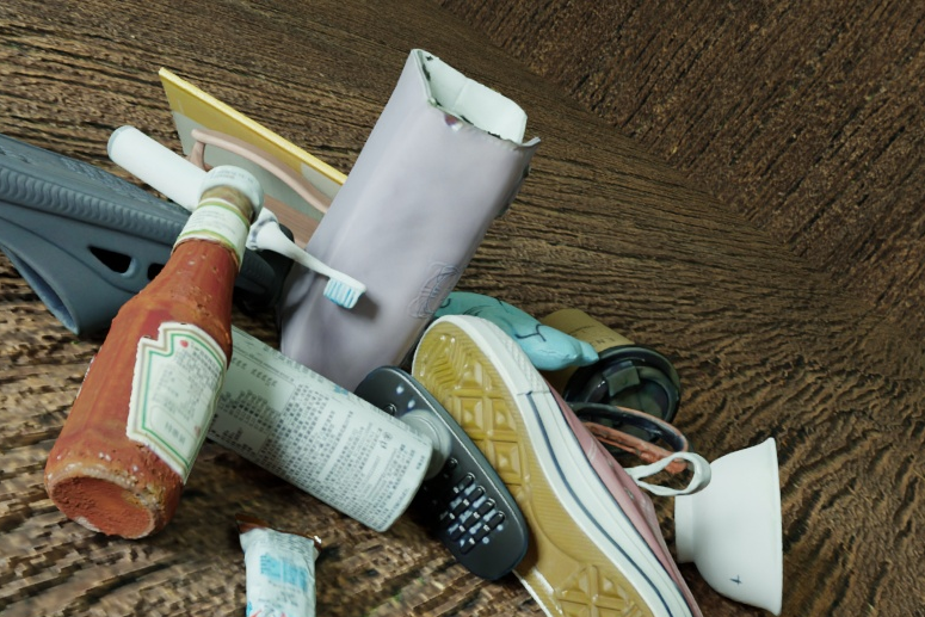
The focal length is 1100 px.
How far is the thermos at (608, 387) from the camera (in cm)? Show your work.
Opposite edges: (542, 319), (690, 448)
Physical span across the view: about 15.3 cm
Span in the image = sqrt((690 - 542)^2 + (448 - 319)^2) = 196 px
Depth = focal length * physical span / span in the image = 1100 * 15.3 / 196 = 85.9 cm
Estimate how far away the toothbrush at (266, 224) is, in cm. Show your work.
Opposite edges: (110, 135), (361, 294)
Physical span across the view: about 18.0 cm
Span in the image = sqrt((361 - 110)^2 + (294 - 135)^2) = 297 px
Depth = focal length * physical span / span in the image = 1100 * 18.0 / 297 = 66.7 cm
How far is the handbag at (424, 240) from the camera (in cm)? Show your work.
Opposite edges: (485, 85), (327, 377)
Physical span across the view: about 20.6 cm
Span in the image = sqrt((485 - 327)^2 + (377 - 85)^2) = 332 px
Depth = focal length * physical span / span in the image = 1100 * 20.6 / 332 = 68.3 cm
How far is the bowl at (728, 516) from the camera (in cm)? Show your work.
Opposite edges: (770, 437), (775, 615)
Physical span across the view: about 12.0 cm
Span in the image = sqrt((775 - 770)^2 + (615 - 437)^2) = 178 px
Depth = focal length * physical span / span in the image = 1100 * 12.0 / 178 = 74.2 cm
